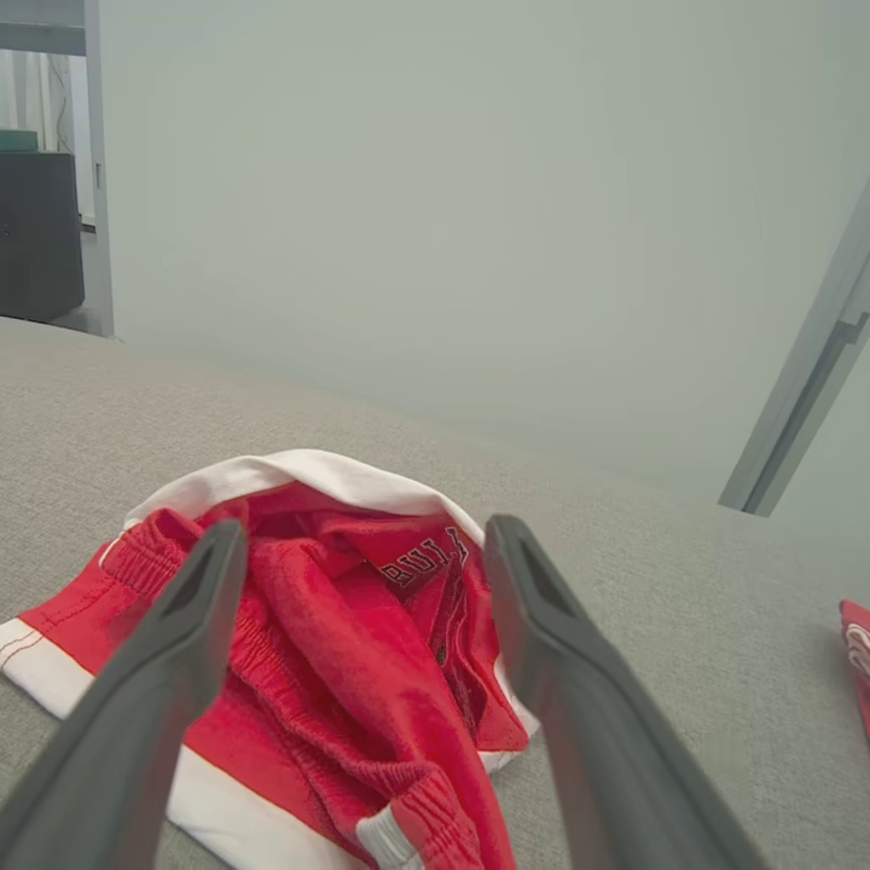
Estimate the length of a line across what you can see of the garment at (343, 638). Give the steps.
Physical size ≈ 14.9 cm
Opposite edges: (180, 826), (458, 508)
Apparent size = √((458 − 180)² + (826 − 508)²) = 422 px
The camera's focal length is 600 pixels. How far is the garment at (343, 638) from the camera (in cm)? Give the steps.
Distance = focal length × physical size ÷ apparent size = 600 × 14.9 ÷ 422 = 21.2 cm
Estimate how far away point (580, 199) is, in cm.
68.5
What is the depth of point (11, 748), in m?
0.222
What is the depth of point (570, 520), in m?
0.397
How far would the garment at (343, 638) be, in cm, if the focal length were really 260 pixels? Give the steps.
Distance = focal length × physical size ÷ apparent size = 260 × 14.9 ÷ 422 = 9.2 cm
